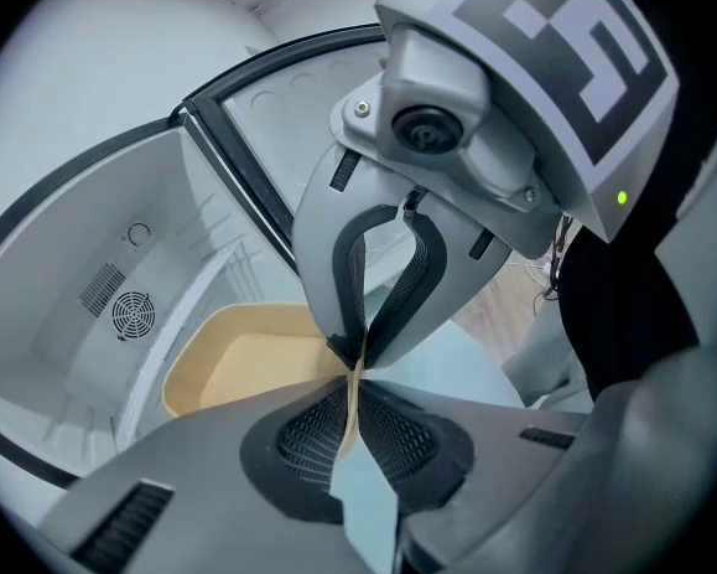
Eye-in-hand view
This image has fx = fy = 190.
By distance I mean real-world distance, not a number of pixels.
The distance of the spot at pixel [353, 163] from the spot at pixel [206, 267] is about 14 inches.
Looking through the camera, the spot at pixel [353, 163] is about 3 inches away.
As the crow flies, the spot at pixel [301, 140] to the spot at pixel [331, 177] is 8 inches.
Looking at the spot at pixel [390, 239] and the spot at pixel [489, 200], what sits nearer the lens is the spot at pixel [489, 200].
